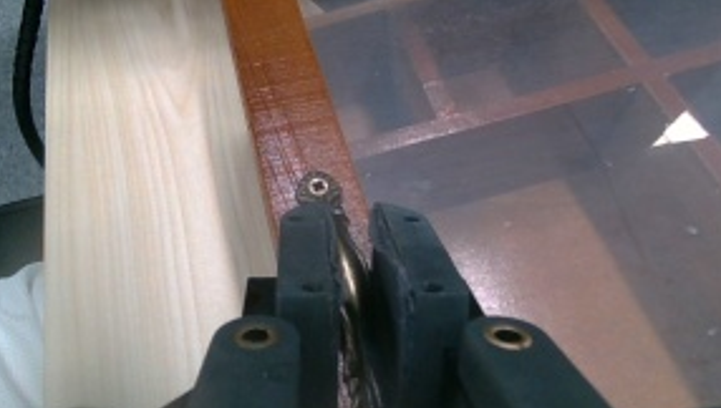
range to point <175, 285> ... 21 centimeters.
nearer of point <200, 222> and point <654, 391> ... Point <654, 391>.
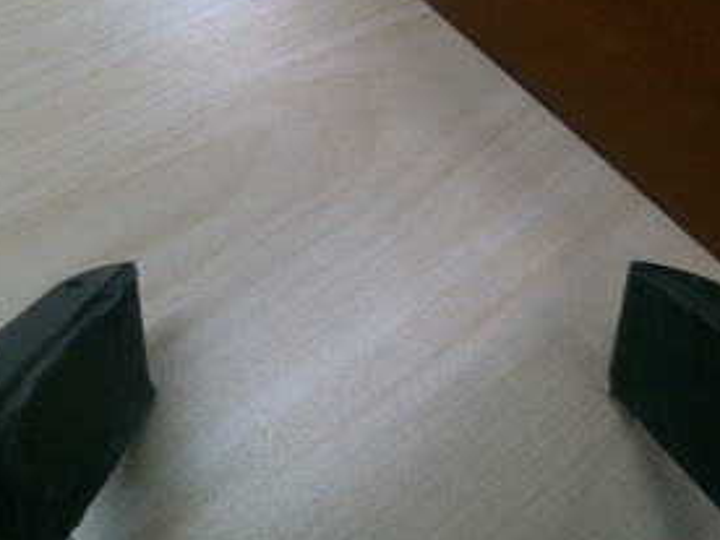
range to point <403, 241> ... 12 centimeters.
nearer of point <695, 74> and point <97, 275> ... Point <97, 275>.
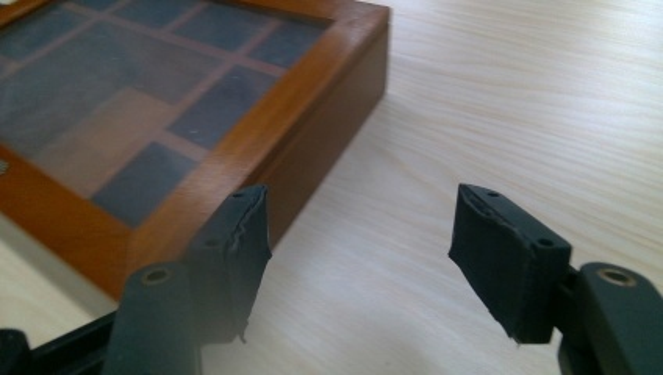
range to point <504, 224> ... 8 centimeters.
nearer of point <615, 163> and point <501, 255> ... Point <501, 255>.
